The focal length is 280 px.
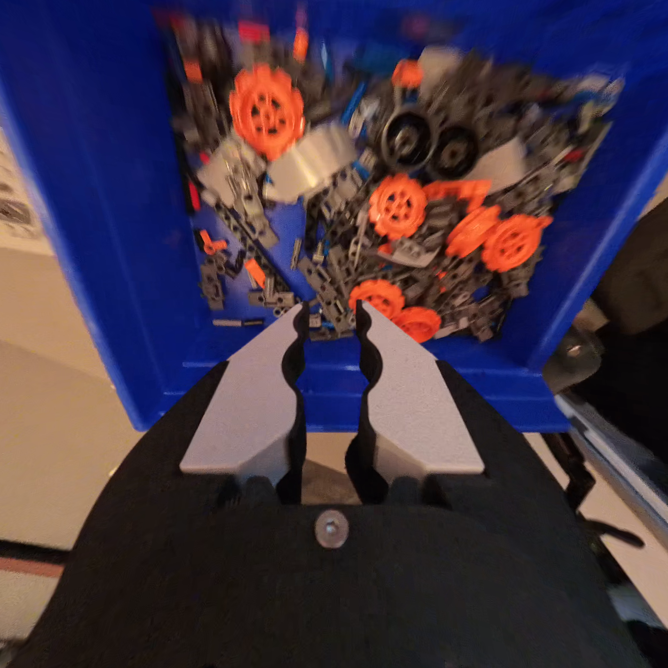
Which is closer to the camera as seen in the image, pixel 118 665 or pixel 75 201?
pixel 118 665

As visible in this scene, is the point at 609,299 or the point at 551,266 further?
the point at 609,299

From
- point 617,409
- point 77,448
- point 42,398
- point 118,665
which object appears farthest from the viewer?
point 77,448

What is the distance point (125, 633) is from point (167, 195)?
0.628ft

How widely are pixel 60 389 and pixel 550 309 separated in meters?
0.848

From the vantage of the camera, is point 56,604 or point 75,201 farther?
point 75,201

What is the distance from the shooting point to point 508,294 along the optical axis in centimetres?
23.4

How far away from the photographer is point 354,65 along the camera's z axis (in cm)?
15.4

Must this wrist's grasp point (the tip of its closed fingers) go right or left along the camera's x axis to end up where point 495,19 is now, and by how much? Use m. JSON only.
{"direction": "right", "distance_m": 0.070}

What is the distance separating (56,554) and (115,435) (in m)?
0.730

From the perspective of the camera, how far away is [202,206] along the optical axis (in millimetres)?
191

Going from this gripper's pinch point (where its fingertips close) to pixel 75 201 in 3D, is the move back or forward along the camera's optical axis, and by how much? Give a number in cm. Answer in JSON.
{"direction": "back", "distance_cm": 4.3}

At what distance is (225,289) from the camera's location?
22.5 cm

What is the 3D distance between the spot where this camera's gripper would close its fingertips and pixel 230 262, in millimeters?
108

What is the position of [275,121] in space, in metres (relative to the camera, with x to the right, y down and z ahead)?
(-0.033, -0.119, 0.157)

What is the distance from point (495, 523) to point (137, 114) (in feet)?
0.684

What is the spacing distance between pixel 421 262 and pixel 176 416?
0.175 meters

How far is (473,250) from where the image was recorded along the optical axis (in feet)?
0.686

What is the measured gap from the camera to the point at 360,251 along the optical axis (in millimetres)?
200

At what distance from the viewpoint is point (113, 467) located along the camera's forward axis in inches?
29.86

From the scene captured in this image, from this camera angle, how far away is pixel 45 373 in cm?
56.9

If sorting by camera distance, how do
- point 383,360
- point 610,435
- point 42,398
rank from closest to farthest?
point 383,360
point 42,398
point 610,435

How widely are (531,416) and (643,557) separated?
1.584m

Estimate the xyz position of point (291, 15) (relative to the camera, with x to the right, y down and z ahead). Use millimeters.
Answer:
(-20, -151, 133)

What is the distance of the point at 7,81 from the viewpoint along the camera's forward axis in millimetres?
83

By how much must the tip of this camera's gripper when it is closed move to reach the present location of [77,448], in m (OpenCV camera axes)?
(-0.642, 0.303, 0.550)

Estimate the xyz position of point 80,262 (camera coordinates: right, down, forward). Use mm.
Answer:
(-102, -29, 113)
